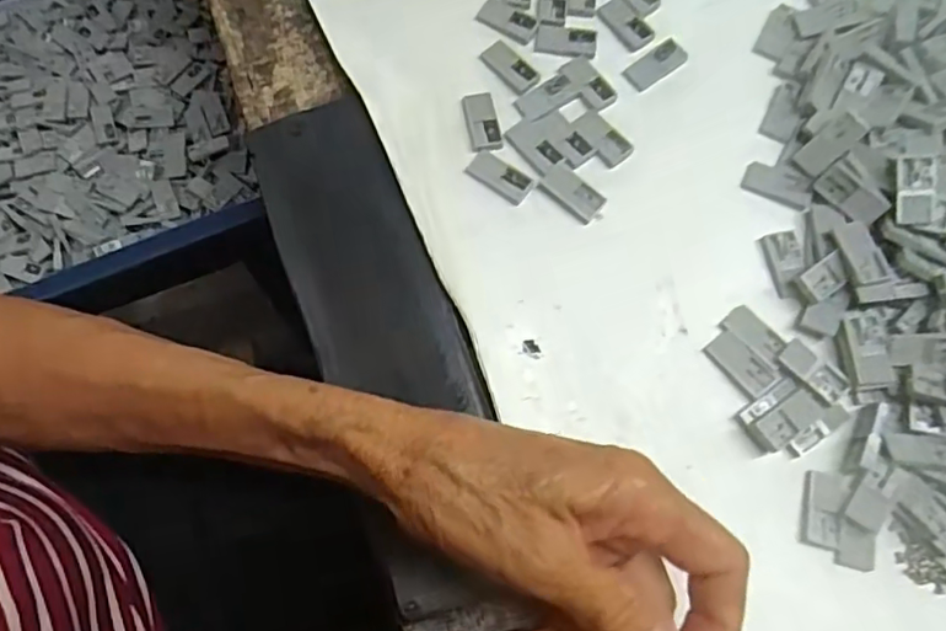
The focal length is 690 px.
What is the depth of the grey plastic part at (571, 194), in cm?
30.3
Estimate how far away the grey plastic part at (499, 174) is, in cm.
30.4
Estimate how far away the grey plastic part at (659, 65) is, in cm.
32.5
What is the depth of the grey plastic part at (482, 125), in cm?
31.2
